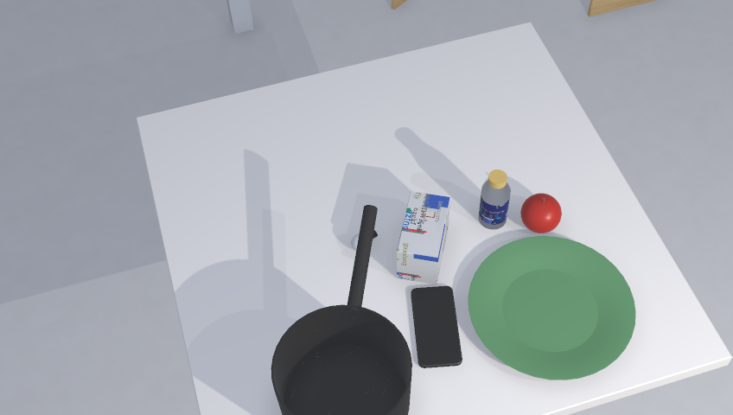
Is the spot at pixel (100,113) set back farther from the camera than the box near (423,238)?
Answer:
yes
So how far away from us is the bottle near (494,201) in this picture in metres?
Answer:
1.54 m
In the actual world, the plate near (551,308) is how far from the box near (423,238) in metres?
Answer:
0.23 m
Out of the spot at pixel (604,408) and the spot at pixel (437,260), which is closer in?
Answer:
the spot at pixel (437,260)
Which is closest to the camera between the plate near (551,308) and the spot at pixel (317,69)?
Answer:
the plate near (551,308)
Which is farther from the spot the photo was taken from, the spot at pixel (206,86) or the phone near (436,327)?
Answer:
the spot at pixel (206,86)
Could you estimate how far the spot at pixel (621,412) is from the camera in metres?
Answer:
2.28 m
